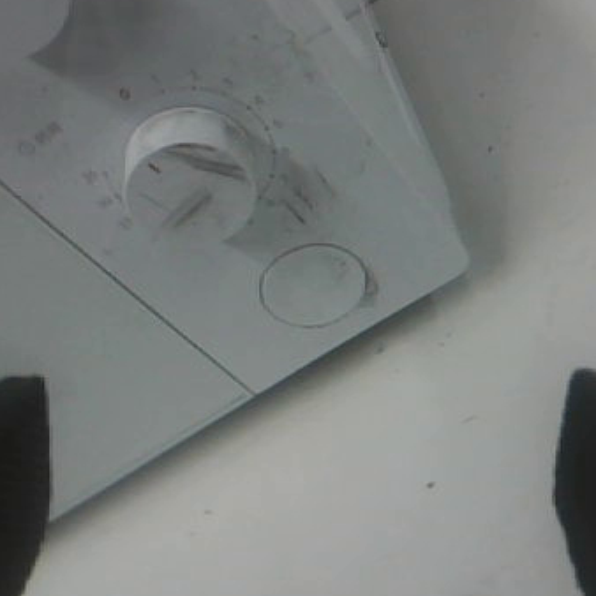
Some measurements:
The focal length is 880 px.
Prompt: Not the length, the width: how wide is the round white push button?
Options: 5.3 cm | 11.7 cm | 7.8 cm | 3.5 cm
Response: 3.5 cm

